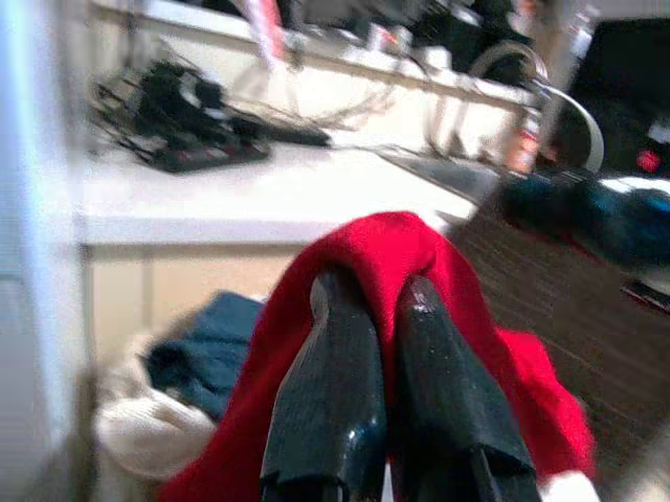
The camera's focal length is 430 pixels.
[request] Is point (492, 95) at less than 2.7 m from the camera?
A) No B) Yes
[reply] B) Yes
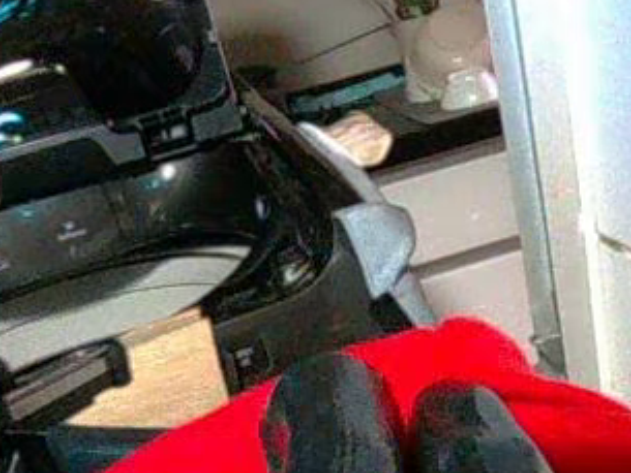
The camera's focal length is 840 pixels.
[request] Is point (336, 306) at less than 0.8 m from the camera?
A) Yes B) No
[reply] A) Yes
